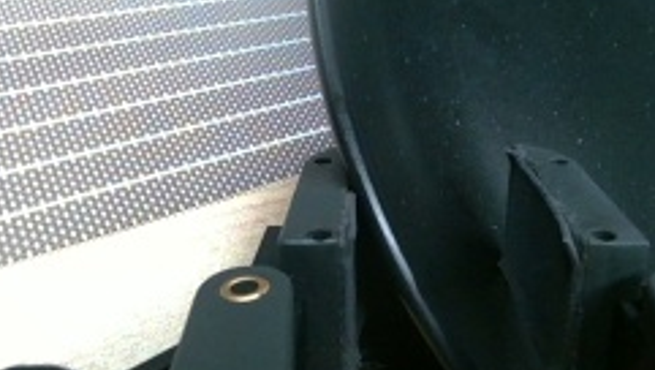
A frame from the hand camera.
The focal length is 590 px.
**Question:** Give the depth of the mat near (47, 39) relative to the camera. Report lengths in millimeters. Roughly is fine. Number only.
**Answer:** 178

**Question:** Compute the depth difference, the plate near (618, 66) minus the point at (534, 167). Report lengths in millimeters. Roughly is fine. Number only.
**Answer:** 74

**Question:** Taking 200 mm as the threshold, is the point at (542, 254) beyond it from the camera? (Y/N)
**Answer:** N.

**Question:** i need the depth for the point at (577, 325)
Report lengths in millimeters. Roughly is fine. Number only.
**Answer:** 74

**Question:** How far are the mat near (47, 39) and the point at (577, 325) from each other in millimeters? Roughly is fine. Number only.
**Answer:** 166

